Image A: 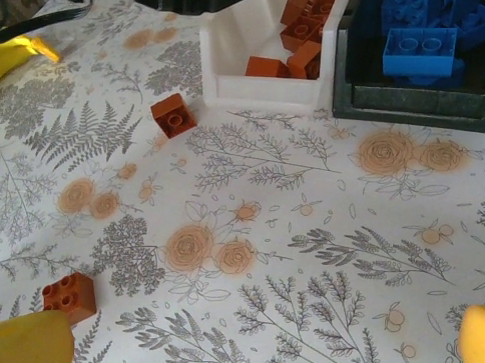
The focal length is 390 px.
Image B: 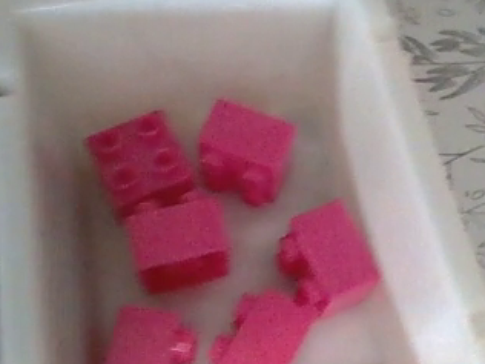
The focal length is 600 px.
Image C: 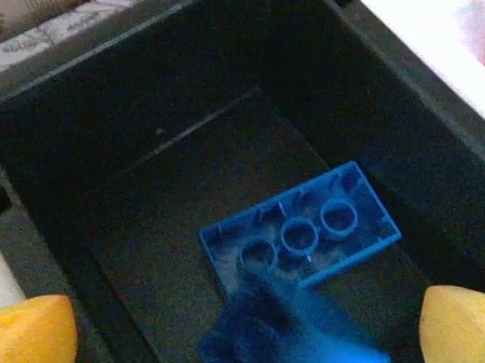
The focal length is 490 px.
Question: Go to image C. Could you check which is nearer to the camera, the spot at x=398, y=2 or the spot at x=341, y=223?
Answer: spot at x=398, y=2

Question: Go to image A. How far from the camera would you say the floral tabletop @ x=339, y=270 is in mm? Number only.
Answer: 265

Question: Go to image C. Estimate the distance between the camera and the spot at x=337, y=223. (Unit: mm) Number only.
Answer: 177

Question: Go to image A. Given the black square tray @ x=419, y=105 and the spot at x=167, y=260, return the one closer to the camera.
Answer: black square tray @ x=419, y=105

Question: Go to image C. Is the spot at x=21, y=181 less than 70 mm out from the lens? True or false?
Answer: False.

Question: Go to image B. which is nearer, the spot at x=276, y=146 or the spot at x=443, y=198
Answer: spot at x=443, y=198

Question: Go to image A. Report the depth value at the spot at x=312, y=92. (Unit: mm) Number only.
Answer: 308

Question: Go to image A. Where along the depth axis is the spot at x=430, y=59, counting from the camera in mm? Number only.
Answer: 268

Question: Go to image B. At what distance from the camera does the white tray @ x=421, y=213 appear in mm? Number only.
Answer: 158

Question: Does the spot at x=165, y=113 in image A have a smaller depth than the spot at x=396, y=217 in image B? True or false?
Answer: False.

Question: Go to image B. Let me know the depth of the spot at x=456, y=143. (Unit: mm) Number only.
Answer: 254

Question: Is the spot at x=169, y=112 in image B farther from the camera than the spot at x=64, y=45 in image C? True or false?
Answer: True.

